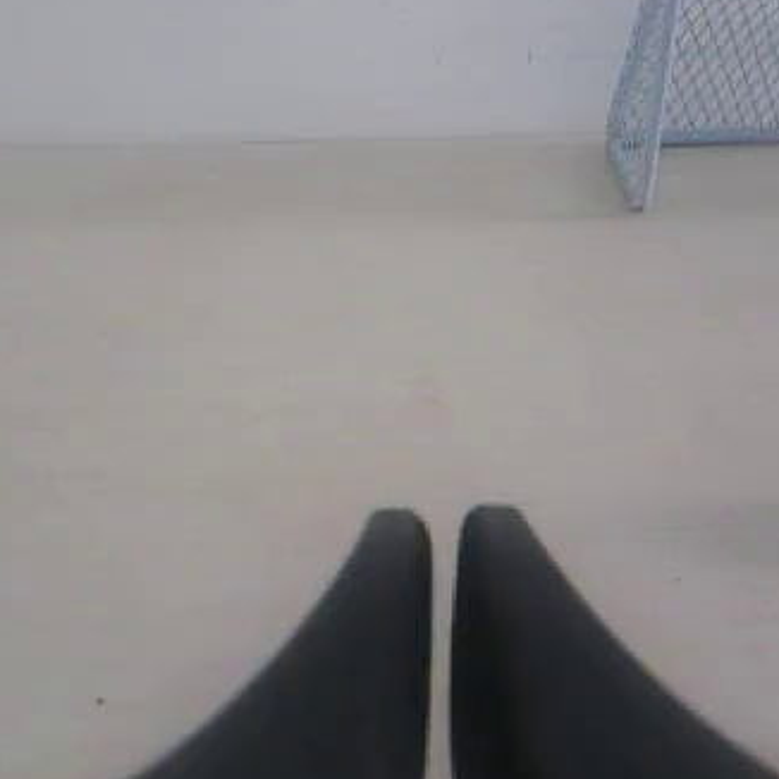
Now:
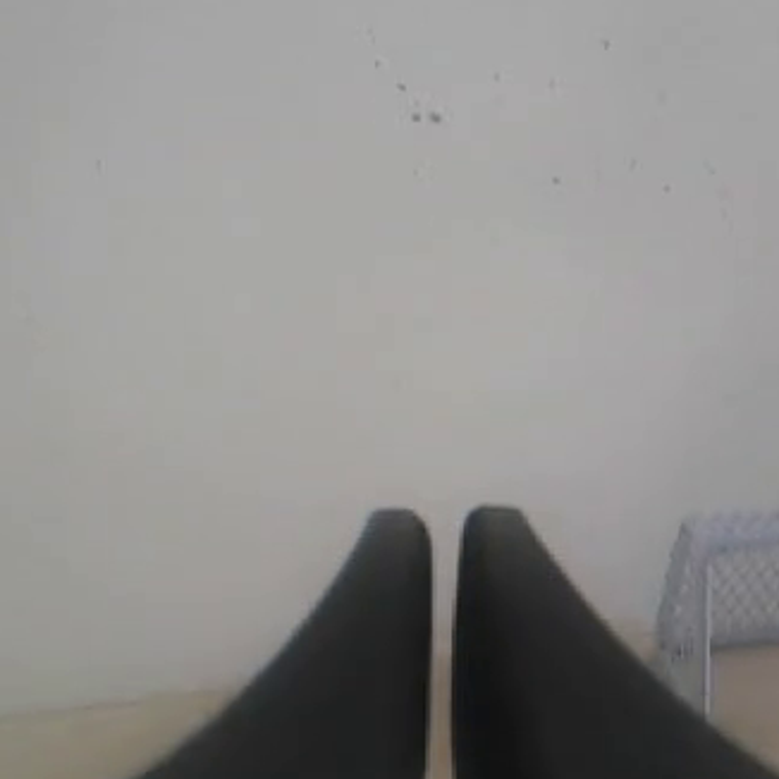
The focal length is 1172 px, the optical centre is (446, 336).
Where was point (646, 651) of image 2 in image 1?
[598, 145]
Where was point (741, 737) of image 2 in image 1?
[685, 207]
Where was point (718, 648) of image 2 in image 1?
[667, 146]
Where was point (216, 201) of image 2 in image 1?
out of view
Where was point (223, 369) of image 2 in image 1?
out of view
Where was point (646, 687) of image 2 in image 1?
on the gripper
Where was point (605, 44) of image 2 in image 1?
out of view
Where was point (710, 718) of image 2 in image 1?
[656, 193]
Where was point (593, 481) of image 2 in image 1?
out of view
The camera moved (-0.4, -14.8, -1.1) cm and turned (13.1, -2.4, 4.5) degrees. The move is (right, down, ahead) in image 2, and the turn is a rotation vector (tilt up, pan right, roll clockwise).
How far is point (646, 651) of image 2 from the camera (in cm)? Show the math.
In image 1: (598, 145)
Lens distortion: small
Corrected for the turn = (598, 145) rotated by (-13.1, 2.4, -4.5) degrees = (641, 401)
Parallax in y = 401 - 651 = -250 px
Pixels from centre = 401 - 336 = 65 px
Depth = (focal length * move down - pixels from centre * move ahead) / parallax = (1172 * (-14.8) - 65 * (-1.1)) / (-250) = (-17345.6 - (-71.5)) / (-250) = -17274.1 / (-250) = 69.1 cm
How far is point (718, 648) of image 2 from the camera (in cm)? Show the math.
In image 1: (667, 146)
Lens distortion: small
Corrected for the turn = (667, 146) rotated by (-13.1, 2.4, -4.5) degrees = (710, 396)
Parallax in y = 396 - 648 = -252 px
Pixels from centre = 396 - 336 = 60 px
Depth = (focal length * move down - pixels from centre * move ahead) / parallax = (1172 * (-14.8) - 60 * (-1.1)) / (-252) = (-17345.6 - (-66)) / (-252) = -17279.6 / (-252) = 68.6 cm
